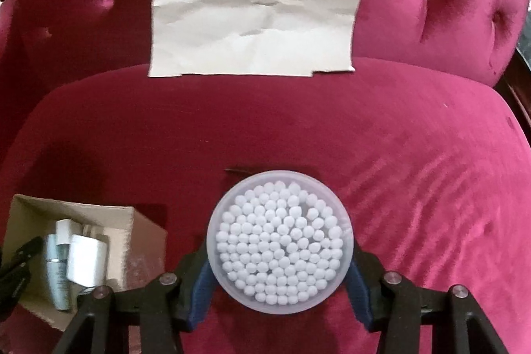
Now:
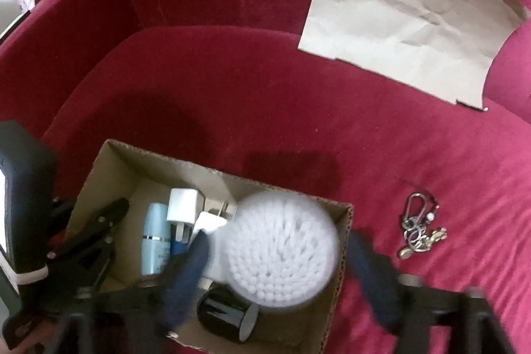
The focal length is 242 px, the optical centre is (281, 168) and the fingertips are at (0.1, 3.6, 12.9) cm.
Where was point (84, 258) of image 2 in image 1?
[6, 279]
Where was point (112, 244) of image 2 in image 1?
[25, 267]
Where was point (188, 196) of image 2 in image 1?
[64, 225]
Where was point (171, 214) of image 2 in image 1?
[58, 240]
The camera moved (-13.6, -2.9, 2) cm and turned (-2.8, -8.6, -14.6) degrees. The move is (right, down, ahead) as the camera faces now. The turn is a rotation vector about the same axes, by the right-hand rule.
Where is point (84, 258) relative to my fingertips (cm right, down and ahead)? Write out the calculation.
Match in image 1: (6, 279)
Lens distortion: noticeable, but triangulation still works here
Corrected for the turn = (6, 279) rotated by (2.8, 8.6, 14.6) degrees = (66, 194)
Disparity in y = 194 - 258 = -64 px
Pixels from centre = 194 - 168 = 26 px
Depth = (focal length · move down - pixels from centre · move ahead) / disparity = (242 · (-2.9) - 26 · 2) / (-64) = (-701.8 - 52) / (-64) = -753.8 / (-64) = 11.8 cm
Right of the camera ≈ -13.7 cm
Down from the camera ≈ 6.3 cm
From the fingertips = (right, down, depth) - fingertips = (-13.7, 6.3, 11.8) - (0.1, 3.6, 12.9) = (-13.8, 2.7, -1.1) cm
Between the fingers? no
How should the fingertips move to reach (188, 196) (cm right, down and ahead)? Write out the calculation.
Match in image 1: (64, 225)
Lens distortion: too large to triangulate
Depth by eye ≈ 19.6 cm
Right of the camera ≈ -7.9 cm
Down from the camera ≈ 2.4 cm
From the fingertips = (right, down, depth) - fingertips = (-7.9, 2.4, 19.6) - (0.1, 3.6, 12.9) = (-8.0, -1.2, 6.7) cm
Between the fingers? no
